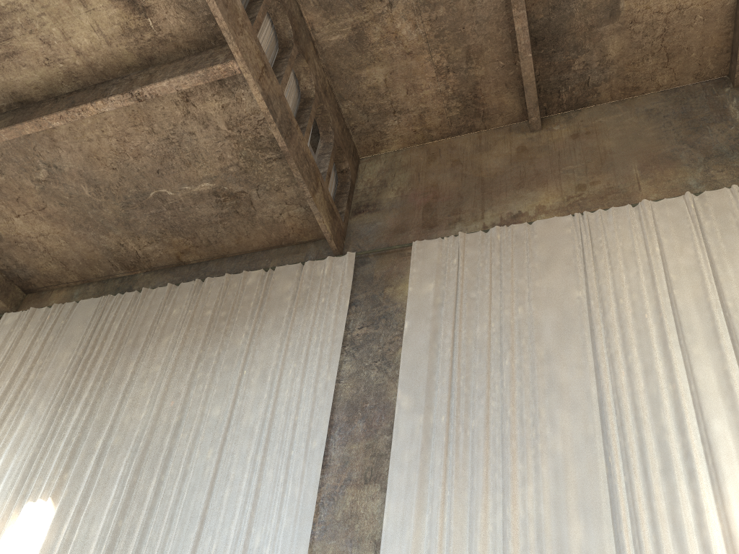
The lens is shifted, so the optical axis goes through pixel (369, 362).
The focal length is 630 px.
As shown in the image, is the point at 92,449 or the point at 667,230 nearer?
the point at 667,230

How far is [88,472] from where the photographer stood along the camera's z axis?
31.1ft

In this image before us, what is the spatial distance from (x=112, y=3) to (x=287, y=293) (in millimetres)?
4646

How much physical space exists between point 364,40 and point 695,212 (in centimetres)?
595

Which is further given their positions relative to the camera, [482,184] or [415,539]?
[482,184]

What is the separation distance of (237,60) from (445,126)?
474 cm

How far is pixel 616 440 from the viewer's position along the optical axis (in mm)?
7178

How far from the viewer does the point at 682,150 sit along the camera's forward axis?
975 cm

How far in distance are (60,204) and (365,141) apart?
5.67m

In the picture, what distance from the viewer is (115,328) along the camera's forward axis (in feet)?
37.5

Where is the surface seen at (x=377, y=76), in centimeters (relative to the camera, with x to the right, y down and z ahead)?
(14, -500, 1105)

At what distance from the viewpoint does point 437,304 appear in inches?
365

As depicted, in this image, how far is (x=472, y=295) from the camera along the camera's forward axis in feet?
30.0

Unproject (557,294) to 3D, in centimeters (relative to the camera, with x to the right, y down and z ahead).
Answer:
(257, -93, 866)

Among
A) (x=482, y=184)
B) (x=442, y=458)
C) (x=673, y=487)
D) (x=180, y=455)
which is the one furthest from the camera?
(x=482, y=184)

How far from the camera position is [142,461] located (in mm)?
9301

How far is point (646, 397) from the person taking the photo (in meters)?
7.36

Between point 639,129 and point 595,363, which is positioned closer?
point 595,363

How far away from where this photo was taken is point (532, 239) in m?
9.44

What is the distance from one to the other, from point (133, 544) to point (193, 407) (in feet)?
7.04

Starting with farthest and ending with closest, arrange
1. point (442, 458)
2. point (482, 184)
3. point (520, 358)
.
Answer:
1. point (482, 184)
2. point (520, 358)
3. point (442, 458)

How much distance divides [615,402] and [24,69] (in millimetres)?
9389

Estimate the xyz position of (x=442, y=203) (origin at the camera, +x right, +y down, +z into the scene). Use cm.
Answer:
(125, -272, 1083)
